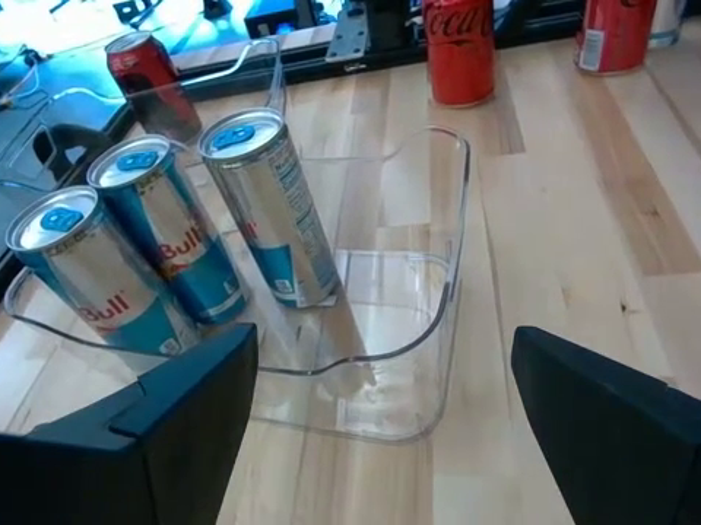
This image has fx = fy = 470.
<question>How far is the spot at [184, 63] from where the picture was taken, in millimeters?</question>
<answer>772</answer>
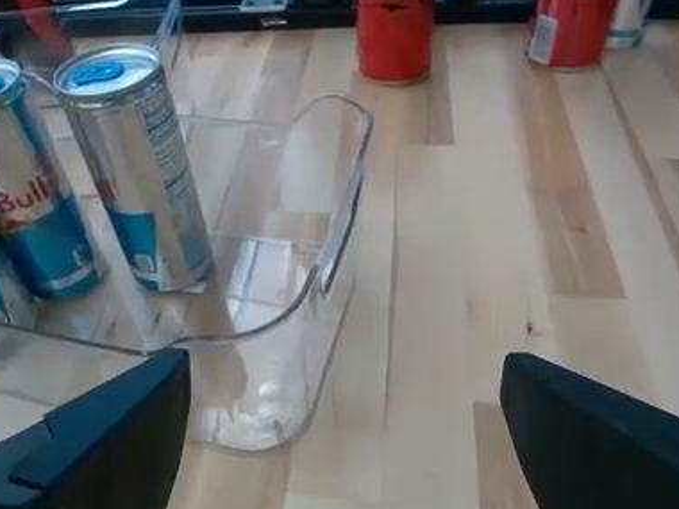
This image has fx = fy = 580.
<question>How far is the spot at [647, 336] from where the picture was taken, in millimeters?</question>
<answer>323</answer>
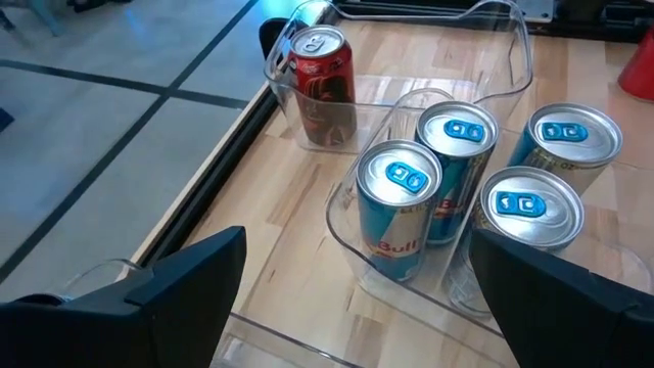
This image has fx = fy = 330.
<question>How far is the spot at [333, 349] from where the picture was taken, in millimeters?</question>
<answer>280</answer>
